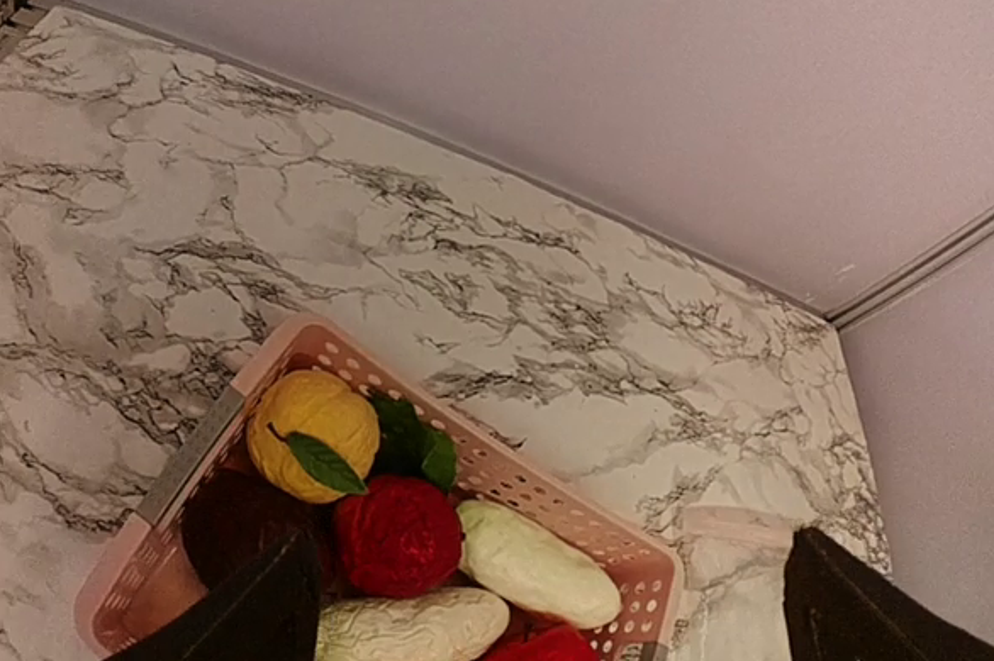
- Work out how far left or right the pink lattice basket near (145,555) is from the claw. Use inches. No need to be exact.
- 7 inches left
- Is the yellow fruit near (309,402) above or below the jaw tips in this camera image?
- Above
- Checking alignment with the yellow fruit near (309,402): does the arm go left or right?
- Left
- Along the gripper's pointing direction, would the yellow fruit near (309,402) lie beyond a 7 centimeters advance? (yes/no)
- Yes
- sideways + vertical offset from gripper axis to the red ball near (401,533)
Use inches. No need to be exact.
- 3 inches left, then 6 inches down
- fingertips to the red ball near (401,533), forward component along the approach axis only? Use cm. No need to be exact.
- 13 centimeters
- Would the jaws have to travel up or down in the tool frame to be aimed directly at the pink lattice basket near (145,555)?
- Down
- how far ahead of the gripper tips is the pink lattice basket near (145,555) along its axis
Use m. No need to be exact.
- 0.06 meters
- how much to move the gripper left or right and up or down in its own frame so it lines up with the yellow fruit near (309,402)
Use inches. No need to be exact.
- 5 inches left, then 3 inches down
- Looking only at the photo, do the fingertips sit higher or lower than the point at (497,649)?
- Higher
